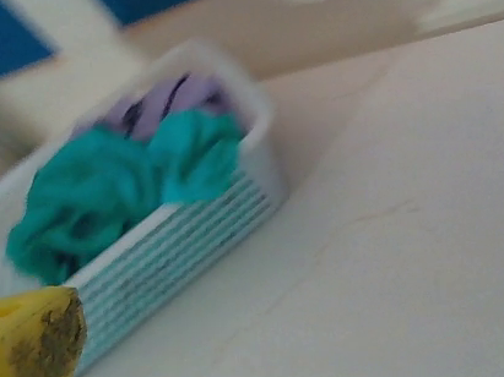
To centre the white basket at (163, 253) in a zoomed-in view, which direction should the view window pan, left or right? left
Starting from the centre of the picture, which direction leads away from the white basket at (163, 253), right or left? right
